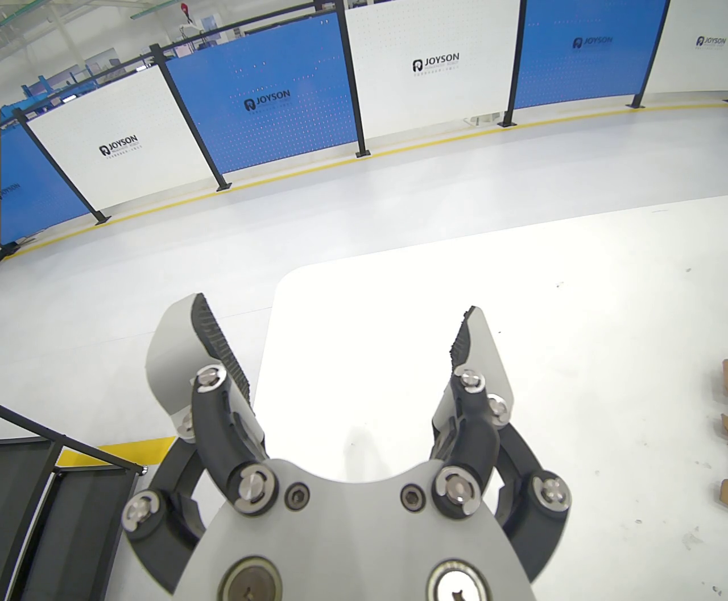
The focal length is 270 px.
Q1. Hey, which is nearer the camera, the brushed silver palm plate @ (x=352, y=529) or point (x=276, y=353)?
A) point (x=276, y=353)
B) the brushed silver palm plate @ (x=352, y=529)
A1. B)

Q2. What is the distance between point (x=554, y=83) and the brushed silver palm plate @ (x=352, y=529), measured point to point?
A) 5.171 meters
B) 7.636 meters
C) 2.372 meters
D) 3.502 meters
A2. D)

Q3. Who is nearer to the camera, point (x=579, y=304) or point (x=209, y=391)?
A) point (x=579, y=304)
B) point (x=209, y=391)
A3. B)

